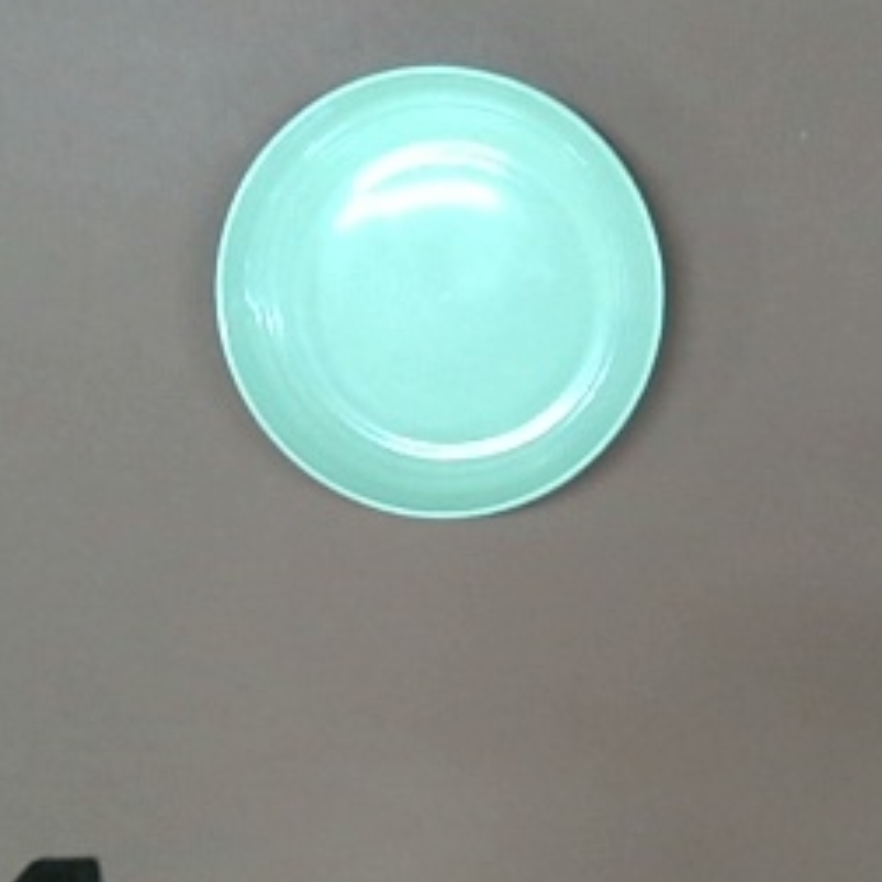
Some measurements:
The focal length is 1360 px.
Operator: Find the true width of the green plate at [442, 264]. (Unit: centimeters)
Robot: 19.9 centimeters
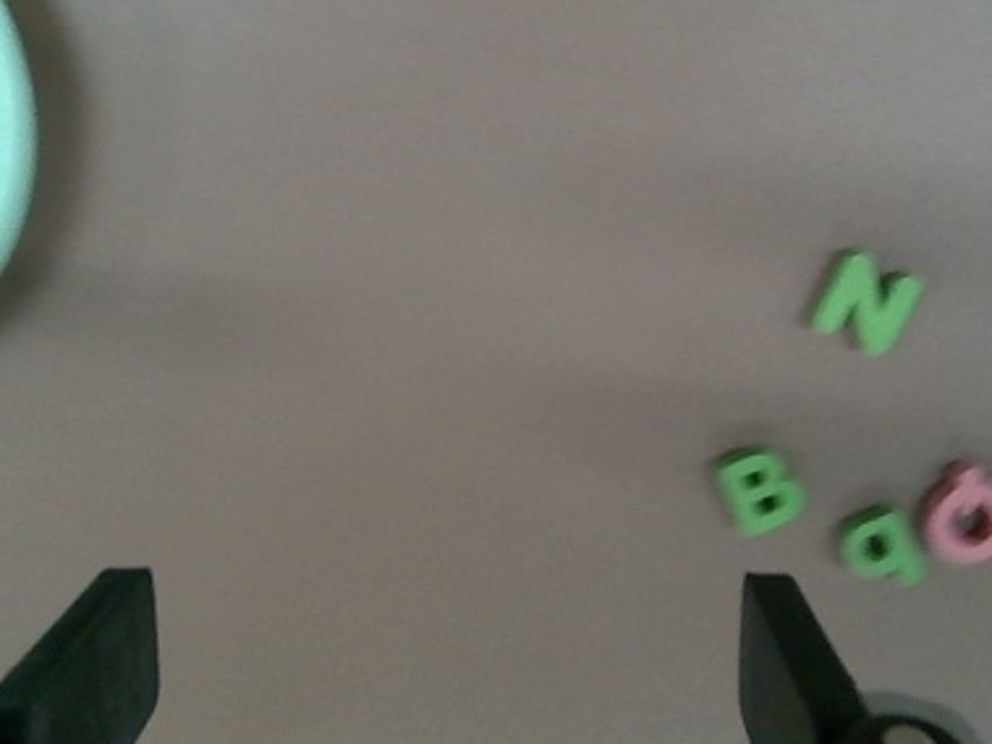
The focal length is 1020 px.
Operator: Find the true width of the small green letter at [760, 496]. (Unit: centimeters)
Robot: 2.6 centimeters
